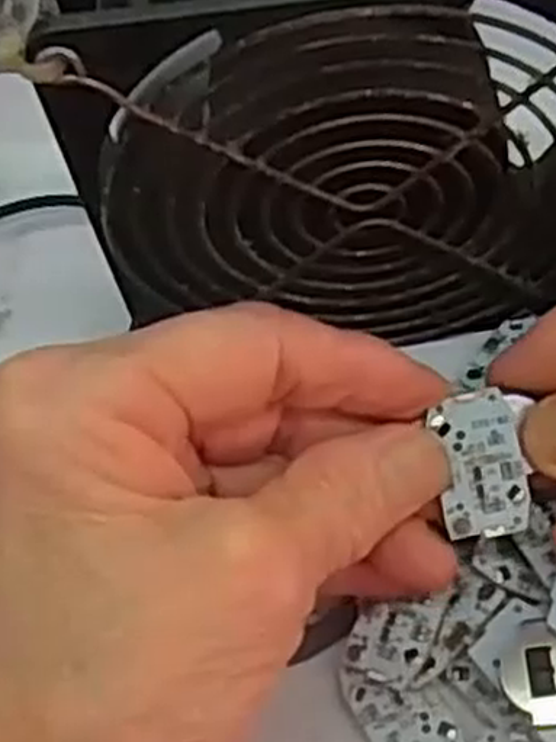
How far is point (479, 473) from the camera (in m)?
0.218
